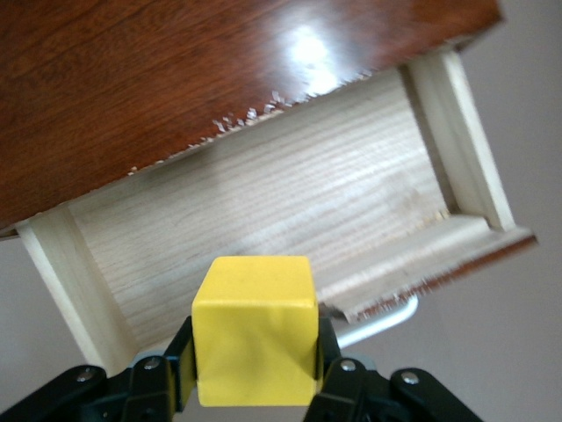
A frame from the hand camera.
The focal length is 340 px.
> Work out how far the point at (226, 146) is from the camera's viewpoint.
11.1 inches.
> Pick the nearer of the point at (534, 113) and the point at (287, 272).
The point at (287, 272).
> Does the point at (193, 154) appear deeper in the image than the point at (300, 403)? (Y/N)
Y.
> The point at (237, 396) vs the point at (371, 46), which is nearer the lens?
The point at (237, 396).
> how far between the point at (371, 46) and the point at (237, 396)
7.6 inches.
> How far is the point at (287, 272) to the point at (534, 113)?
12.0 inches.
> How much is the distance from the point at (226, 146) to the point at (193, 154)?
1.1 inches.
